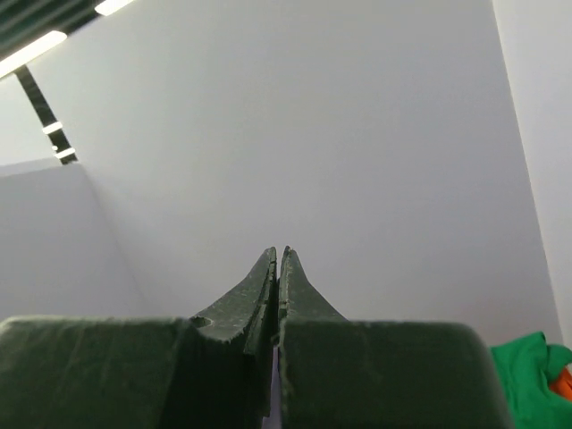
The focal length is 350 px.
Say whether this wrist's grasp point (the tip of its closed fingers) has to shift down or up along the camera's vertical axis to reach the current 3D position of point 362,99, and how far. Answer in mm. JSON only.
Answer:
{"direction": "up", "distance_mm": 284}

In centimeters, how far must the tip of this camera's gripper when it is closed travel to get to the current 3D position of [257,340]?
10.8

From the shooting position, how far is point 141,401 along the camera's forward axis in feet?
0.096

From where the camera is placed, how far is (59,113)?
1.067 metres

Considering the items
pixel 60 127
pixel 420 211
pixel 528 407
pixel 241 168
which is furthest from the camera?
pixel 60 127

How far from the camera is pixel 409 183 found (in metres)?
0.852

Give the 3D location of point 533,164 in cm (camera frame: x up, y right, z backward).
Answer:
(10.3, 50.9, -73.6)

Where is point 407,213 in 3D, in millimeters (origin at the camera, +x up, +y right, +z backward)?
(-1, 287, -875)

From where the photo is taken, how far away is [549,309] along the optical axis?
852 mm

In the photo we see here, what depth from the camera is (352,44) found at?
79.3 centimetres

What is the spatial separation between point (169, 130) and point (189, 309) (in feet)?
1.913

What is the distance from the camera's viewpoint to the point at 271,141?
915 mm

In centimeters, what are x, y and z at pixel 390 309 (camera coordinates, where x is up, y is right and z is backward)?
(-26.7, 26.8, -96.6)

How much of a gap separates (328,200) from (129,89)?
63.8 cm

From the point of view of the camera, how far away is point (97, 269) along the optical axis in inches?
42.59

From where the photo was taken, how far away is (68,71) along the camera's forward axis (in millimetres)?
1012

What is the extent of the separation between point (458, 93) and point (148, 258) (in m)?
1.005

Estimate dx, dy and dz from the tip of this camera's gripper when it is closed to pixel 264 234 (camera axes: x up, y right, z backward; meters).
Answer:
(-0.044, -0.074, -0.853)

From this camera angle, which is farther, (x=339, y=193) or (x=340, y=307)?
(x=340, y=307)

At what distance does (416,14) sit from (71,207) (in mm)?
1065

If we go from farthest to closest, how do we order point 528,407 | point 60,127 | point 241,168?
1. point 60,127
2. point 241,168
3. point 528,407

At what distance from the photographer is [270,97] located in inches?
34.64

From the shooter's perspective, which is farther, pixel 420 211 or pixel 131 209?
pixel 131 209

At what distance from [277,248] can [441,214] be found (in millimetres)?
445

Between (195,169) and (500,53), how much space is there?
2.587 feet

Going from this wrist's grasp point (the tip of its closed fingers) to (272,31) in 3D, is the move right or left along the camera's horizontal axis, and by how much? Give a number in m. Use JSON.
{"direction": "left", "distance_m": 0.044}

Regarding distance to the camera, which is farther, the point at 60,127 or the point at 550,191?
the point at 60,127
